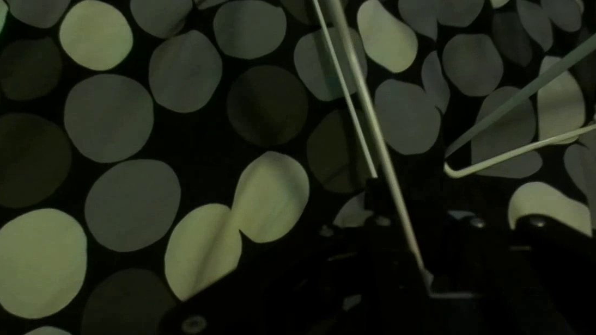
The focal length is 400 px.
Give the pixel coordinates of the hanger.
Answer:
(364, 95)

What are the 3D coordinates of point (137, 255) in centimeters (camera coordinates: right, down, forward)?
(-8.9, 4.9, 22.8)

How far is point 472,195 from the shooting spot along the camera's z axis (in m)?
0.284

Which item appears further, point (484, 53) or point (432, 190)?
point (484, 53)

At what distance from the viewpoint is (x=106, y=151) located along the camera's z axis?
0.244 metres

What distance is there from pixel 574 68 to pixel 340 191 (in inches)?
11.28

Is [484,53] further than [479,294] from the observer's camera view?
Yes

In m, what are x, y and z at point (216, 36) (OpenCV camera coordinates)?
(-0.054, -0.088, 0.269)

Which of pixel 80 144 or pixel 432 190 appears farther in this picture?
pixel 432 190

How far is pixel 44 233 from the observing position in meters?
0.229

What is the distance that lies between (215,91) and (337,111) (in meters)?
0.080

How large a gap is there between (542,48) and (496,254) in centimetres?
32.2

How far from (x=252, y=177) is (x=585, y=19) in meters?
0.391

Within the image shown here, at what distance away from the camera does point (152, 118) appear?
25.1cm

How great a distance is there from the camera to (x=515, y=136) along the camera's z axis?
320 mm

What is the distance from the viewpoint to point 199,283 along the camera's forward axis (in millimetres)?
230

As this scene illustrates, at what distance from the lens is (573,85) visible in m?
0.362

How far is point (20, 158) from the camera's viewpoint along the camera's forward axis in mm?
236
